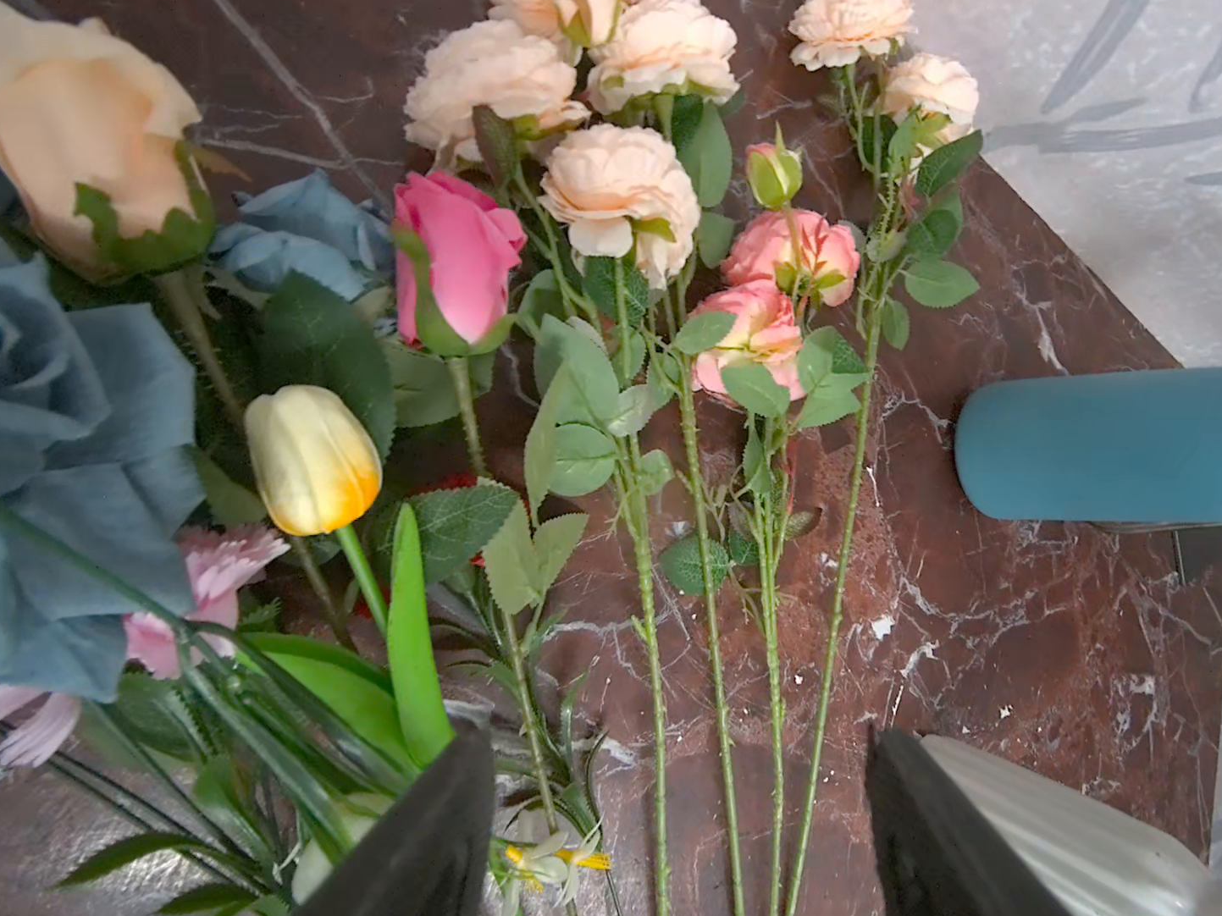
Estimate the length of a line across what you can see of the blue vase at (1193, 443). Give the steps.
Physical span ≈ 8.5 cm
Edge pixels: (1192, 368), (1195, 525)
Span in pixels = sqrt((1195 - 1192)^2 + (525 - 368)^2) = 157 px
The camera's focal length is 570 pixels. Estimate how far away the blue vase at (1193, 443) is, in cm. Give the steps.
Depth = focal length * physical span / span in pixels = 570 * 8.5 / 157 = 30.9 cm
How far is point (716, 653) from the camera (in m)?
0.318
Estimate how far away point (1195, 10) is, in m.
0.364
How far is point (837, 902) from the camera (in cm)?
36.3
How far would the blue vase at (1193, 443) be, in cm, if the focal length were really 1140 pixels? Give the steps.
Depth = focal length * physical span / span in pixels = 1140 * 8.5 / 157 = 61.7 cm
